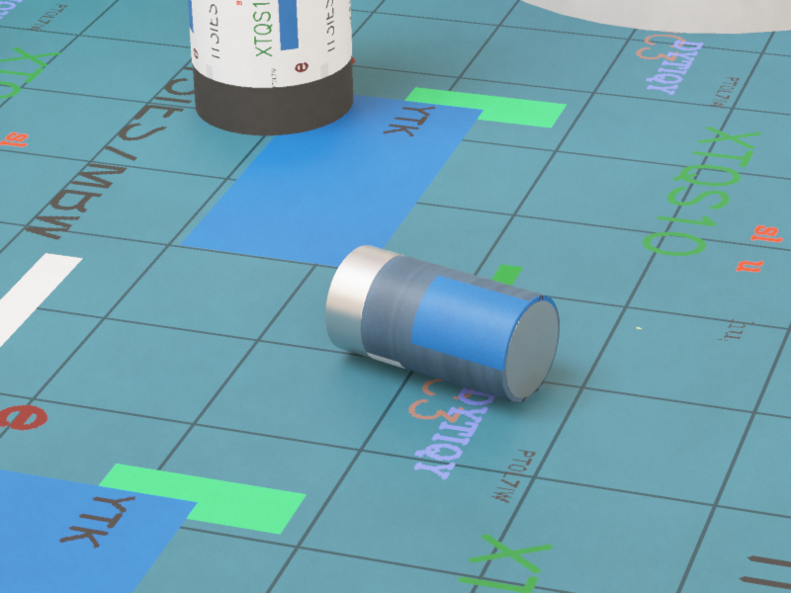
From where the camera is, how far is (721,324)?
657mm

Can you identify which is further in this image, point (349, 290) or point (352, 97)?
point (352, 97)

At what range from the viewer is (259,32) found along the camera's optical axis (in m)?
0.745

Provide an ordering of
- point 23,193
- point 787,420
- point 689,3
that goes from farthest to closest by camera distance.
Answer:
point 689,3
point 23,193
point 787,420

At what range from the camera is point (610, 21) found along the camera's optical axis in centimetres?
82.4

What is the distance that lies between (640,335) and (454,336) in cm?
5.8

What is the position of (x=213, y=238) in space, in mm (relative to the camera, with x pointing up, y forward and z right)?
(15, 705, -48)

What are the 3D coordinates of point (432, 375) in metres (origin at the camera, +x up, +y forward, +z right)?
(-0.018, 0.630, 0.009)

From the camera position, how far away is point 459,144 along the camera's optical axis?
75.2cm

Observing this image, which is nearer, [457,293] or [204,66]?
[457,293]

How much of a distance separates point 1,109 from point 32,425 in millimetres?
181

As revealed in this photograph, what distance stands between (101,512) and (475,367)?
0.093 meters

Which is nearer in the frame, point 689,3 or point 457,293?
point 457,293

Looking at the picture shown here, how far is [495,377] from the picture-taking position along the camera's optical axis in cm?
61.5

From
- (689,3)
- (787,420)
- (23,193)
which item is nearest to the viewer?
(787,420)

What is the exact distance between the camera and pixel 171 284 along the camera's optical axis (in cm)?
68.3

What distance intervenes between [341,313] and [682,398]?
8.3cm

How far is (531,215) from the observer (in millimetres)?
712

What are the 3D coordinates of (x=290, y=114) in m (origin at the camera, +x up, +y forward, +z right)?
(0.052, 0.758, -0.030)

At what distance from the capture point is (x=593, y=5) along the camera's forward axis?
82.4 centimetres

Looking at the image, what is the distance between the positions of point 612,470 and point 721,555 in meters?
0.040

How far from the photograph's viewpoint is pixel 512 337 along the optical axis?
0.612 m

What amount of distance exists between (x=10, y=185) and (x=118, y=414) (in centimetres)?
13.1
